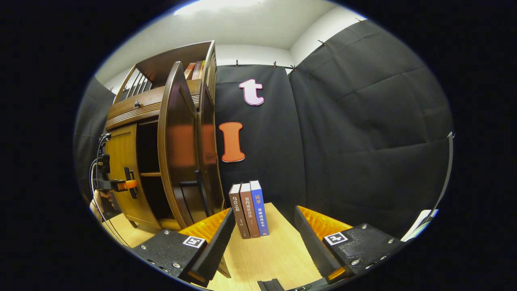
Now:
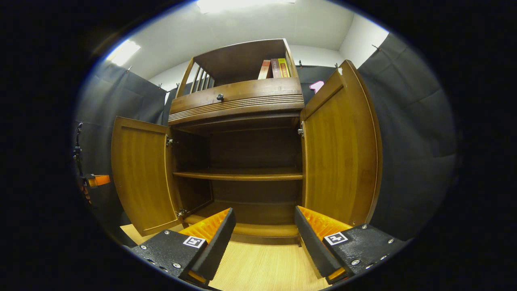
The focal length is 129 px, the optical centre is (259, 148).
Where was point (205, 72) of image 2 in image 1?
[143, 77]
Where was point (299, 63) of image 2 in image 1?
[236, 62]
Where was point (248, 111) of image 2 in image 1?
[153, 115]
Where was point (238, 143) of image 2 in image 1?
hidden
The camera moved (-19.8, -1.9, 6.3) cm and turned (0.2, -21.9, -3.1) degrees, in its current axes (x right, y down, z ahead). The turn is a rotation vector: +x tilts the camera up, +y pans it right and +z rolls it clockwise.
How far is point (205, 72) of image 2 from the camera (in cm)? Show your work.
Match in image 1: (143, 77)
Lens distortion: too large to triangulate
Depth by eye: about 81.1 cm
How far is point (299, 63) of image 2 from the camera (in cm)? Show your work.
Match in image 1: (236, 62)
Lens distortion: too large to triangulate
Depth by eye: about 103.9 cm
